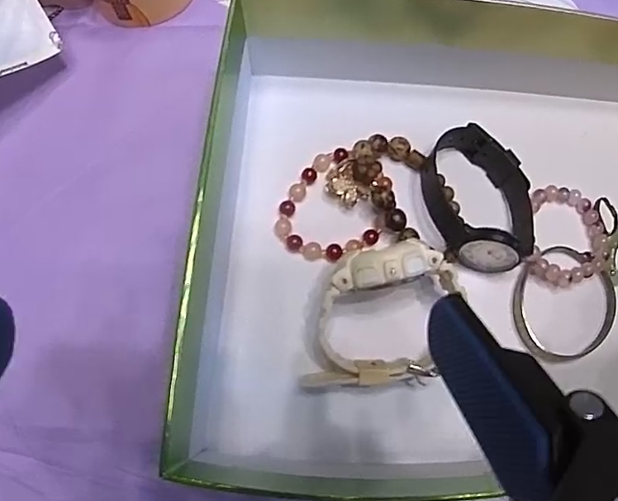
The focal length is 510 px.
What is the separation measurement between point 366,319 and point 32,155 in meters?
0.20

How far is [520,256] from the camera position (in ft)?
0.72

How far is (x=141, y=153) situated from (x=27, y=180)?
6.9 centimetres

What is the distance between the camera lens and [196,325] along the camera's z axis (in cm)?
18.3

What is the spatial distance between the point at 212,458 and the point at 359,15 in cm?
21.3

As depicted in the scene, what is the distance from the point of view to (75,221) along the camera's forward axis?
247mm

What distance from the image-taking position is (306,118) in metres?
0.27

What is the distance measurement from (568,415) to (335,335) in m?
0.16

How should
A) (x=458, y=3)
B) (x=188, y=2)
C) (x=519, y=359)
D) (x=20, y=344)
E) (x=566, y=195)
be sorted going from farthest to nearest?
(x=188, y=2) > (x=566, y=195) > (x=20, y=344) > (x=458, y=3) > (x=519, y=359)

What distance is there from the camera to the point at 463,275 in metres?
0.24

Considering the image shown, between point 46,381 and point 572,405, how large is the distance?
0.23m

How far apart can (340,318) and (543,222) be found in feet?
0.39

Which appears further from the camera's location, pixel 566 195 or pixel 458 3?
pixel 566 195

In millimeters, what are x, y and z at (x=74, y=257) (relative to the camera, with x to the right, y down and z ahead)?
(-119, 7, 242)

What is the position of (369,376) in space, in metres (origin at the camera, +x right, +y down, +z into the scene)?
(0.027, 0.054, 0.213)

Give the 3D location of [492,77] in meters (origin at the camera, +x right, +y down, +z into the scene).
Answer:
(0.106, -0.091, 0.260)

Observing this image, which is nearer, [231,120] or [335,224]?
[231,120]

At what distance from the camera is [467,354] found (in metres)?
0.10

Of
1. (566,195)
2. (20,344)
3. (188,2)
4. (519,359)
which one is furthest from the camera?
(188,2)

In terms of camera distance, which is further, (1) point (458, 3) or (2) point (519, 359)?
(1) point (458, 3)

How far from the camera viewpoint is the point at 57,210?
248 millimetres

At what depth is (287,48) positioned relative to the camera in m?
0.24

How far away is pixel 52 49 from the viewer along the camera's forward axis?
0.809 feet
